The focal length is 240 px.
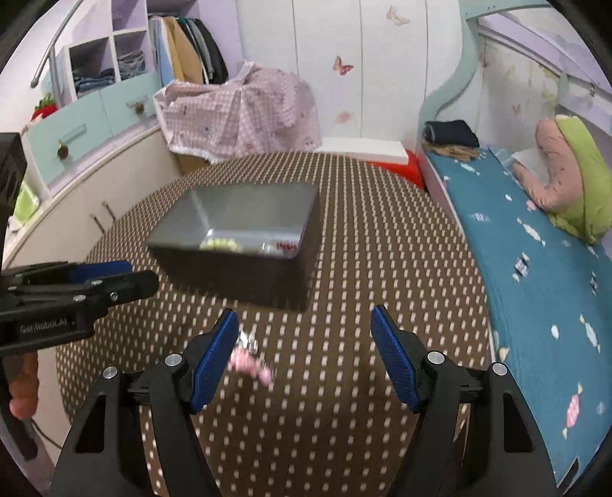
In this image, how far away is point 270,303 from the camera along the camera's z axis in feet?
0.64

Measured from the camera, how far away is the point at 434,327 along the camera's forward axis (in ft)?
0.55

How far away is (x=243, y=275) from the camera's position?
0.17 metres

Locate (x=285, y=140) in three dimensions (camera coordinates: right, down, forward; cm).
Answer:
(-8.2, -55.9, 106.4)

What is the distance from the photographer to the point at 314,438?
12.2cm

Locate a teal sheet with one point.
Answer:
[536,268]

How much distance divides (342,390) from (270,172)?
0.36m

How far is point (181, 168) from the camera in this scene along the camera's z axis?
1.03 meters

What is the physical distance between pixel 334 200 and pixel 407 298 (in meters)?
0.17

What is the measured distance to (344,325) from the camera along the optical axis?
18.3 centimetres

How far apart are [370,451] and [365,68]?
1.63 m

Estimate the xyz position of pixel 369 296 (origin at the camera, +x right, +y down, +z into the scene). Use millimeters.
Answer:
(60, 37, 202)

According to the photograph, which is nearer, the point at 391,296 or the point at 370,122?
the point at 391,296

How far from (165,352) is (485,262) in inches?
30.63

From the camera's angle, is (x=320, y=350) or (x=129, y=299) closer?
(x=129, y=299)

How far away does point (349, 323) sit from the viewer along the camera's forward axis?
184 millimetres

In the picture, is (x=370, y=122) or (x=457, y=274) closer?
(x=457, y=274)

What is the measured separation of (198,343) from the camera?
0.09 metres
